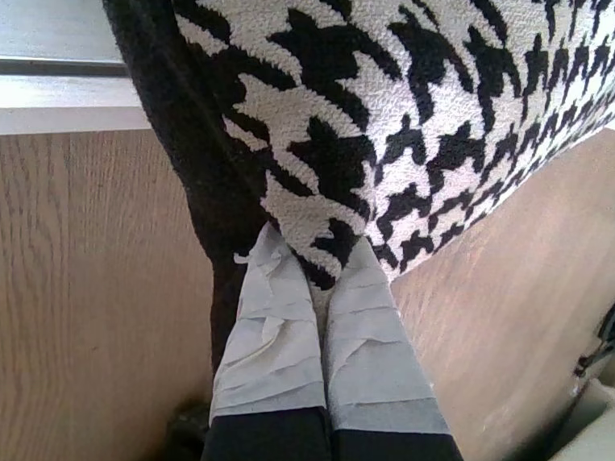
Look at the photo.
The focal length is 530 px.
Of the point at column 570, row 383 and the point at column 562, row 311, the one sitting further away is the point at column 570, row 383.
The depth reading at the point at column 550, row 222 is 1.067 m.
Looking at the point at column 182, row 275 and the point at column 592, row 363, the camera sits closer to the point at column 182, row 275.
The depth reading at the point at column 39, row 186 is 0.323 m.
